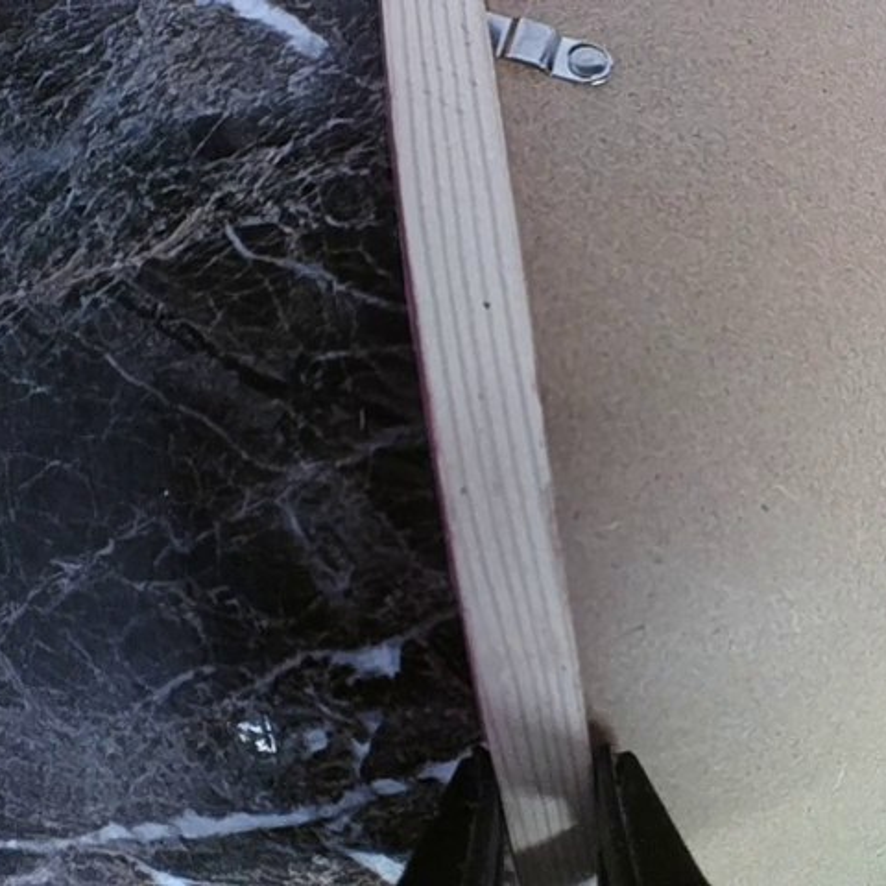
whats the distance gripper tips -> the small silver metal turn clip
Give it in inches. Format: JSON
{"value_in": 5}
